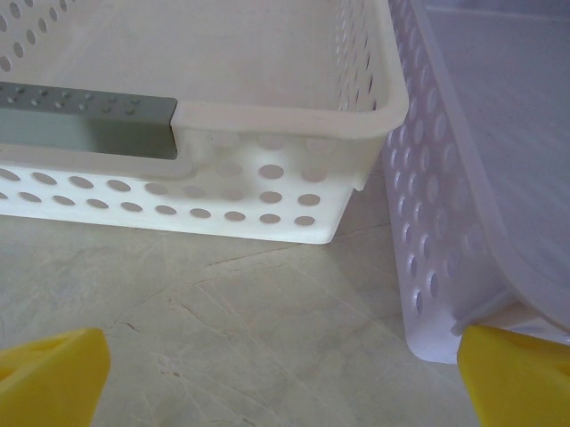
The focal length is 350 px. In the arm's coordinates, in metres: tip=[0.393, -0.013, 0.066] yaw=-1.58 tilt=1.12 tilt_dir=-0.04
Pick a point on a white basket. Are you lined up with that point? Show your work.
White basket: at (270, 168)
Spot straight below the gripper: (273, 387)
Offset right in the image: about -0.004 m
Offset up in the image: about 0.053 m
Image right, in the arm's axes = (cos(yaw), sin(yaw)) = (cos(-1.58), sin(-1.58)) = (-0.009, -1.000)
Image up, in the arm's axes = (-sin(yaw), cos(yaw)) = (1.000, -0.009)
Move = offset right * image right + offset up * image up = -0.004 * (-0.009, -1.000) + 0.053 * (1.000, -0.009) = (0.053, 0.004) m
Goal = tip + move = (0.393, -0.013) + (0.053, 0.004) = (0.446, -0.009) m
Length of the move = sqrt(0.053^2 + 0.004^2) = 0.053 m
Lined up (within 0.02 m)? 0.053 >= 0.02, so no
